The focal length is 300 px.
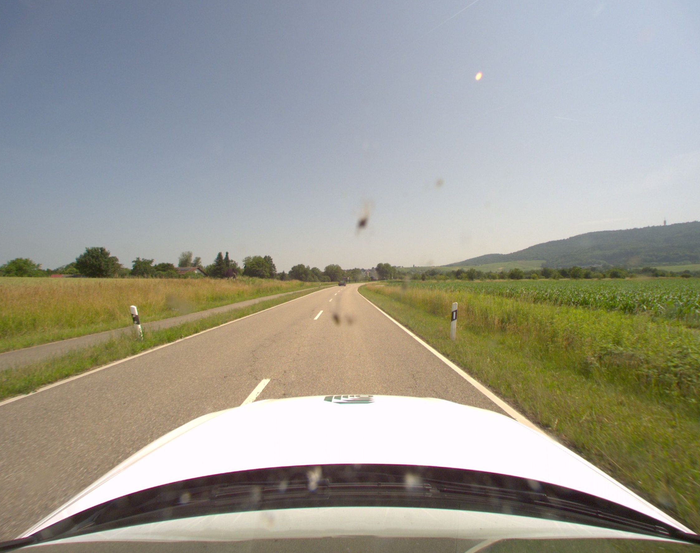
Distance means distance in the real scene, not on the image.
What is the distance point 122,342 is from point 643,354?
10.2 metres

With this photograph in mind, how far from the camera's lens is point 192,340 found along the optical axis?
800 cm

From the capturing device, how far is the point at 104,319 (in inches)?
503

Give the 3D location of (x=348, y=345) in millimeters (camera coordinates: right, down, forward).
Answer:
(-50, 1633, 7231)

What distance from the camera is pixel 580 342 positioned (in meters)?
5.39

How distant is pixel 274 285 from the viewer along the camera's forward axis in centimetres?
4401

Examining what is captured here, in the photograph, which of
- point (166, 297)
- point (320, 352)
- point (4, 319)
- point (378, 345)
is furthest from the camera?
point (166, 297)

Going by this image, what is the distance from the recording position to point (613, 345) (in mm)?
5378

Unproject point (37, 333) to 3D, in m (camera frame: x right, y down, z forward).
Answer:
(-10.54, 1.90, 9.93)

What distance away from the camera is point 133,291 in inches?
627

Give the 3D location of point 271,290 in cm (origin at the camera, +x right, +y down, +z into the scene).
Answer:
(-1108, 197, 4206)

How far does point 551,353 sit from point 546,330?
1418mm

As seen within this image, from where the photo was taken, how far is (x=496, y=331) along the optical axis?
8.44m

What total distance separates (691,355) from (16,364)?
1148cm

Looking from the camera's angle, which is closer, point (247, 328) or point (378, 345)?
point (378, 345)

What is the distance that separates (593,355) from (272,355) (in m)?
5.99

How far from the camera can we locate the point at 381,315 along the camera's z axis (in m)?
13.8

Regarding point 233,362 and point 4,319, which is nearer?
point 233,362

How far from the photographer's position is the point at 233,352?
6494 millimetres

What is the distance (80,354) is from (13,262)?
98674mm

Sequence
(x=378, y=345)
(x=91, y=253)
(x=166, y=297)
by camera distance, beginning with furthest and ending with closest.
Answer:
1. (x=91, y=253)
2. (x=166, y=297)
3. (x=378, y=345)

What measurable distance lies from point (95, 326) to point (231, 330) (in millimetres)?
6138

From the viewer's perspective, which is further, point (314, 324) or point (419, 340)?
point (314, 324)
